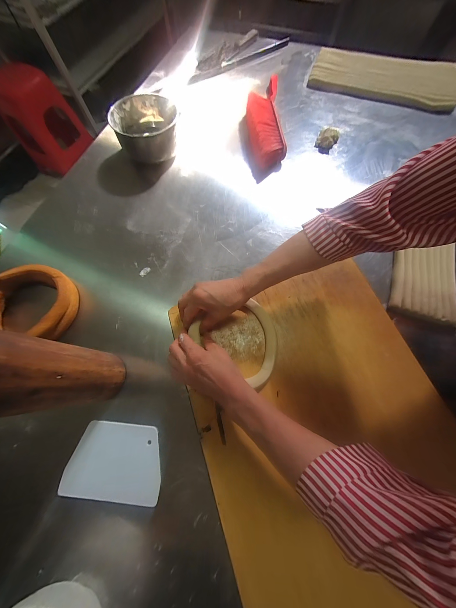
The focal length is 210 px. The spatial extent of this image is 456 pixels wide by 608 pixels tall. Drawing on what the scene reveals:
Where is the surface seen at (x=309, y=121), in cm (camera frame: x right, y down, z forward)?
(24.6, -54.7, 62.5)

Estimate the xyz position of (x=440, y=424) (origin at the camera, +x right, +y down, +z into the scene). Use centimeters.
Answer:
(34.9, 19.8, 34.2)

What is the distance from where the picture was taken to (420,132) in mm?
594

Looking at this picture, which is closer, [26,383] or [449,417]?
[26,383]

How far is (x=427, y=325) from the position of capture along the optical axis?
0.410 metres

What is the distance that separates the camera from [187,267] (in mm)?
447

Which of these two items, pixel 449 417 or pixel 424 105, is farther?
pixel 424 105

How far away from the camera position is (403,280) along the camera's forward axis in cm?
41.9

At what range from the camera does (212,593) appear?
11.04 inches

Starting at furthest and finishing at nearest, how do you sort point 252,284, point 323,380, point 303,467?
1. point 323,380
2. point 252,284
3. point 303,467

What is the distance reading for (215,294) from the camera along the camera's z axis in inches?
13.05

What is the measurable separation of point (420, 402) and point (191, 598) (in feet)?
1.465

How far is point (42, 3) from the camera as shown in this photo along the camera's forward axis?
48.96 inches

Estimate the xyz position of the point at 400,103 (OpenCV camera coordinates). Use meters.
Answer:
(0.544, -0.633, 0.657)

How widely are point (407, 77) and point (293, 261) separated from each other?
0.890 meters

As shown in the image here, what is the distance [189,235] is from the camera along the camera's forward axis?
0.478 metres

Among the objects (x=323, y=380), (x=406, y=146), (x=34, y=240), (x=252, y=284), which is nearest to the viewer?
(x=252, y=284)

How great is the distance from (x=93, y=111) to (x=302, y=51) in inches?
71.92

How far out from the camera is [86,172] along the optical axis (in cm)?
55.2

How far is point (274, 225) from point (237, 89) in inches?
26.18

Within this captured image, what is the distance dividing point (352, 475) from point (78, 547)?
42.4 cm

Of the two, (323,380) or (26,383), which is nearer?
(26,383)

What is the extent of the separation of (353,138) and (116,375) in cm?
83.6
